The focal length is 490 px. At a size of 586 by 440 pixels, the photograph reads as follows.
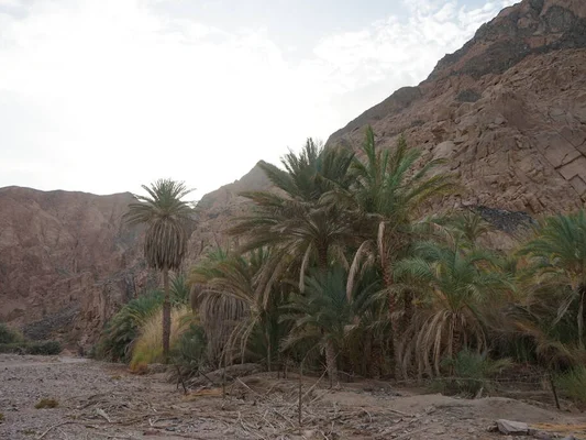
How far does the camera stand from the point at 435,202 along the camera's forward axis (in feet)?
117

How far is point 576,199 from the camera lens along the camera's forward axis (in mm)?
33961

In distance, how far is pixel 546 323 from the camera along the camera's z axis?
518 inches

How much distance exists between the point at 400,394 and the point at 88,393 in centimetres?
818

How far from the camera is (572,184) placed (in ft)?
115

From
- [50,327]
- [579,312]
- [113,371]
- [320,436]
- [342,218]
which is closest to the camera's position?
[320,436]

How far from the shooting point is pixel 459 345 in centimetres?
1227

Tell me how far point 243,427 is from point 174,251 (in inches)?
704

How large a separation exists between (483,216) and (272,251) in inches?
840

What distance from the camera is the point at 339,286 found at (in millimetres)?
13111

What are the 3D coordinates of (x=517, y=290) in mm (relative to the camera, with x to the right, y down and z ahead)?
(5712, 1807, 12593)

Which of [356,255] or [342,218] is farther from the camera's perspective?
[342,218]

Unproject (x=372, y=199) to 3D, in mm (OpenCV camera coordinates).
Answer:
(2180, -560, 13620)

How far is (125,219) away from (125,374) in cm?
836

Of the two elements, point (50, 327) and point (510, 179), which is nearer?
point (510, 179)

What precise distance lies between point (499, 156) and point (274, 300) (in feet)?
90.5

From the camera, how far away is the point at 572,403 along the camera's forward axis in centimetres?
961

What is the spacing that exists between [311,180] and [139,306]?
1905cm

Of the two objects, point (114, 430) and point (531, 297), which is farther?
point (531, 297)

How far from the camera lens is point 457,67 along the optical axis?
7747 cm

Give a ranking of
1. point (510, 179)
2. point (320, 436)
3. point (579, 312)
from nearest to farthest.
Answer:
point (320, 436)
point (579, 312)
point (510, 179)

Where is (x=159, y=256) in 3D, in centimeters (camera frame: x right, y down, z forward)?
(-669, 185, 2484)

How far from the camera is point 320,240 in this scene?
1452cm
